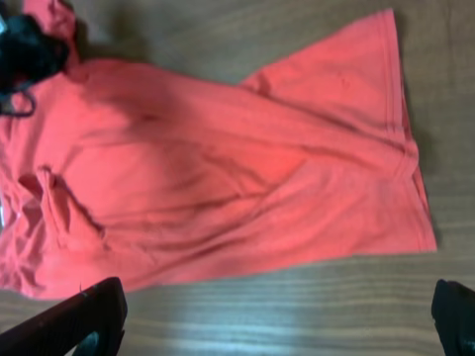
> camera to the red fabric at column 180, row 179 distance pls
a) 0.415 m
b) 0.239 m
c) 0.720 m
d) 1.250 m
a
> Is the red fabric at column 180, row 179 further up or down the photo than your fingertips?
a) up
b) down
a
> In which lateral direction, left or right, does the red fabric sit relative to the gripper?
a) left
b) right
a
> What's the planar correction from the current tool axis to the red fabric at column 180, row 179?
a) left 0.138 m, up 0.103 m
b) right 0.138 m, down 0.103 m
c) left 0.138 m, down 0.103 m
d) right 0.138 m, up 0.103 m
c
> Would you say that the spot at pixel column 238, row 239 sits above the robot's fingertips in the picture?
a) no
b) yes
b
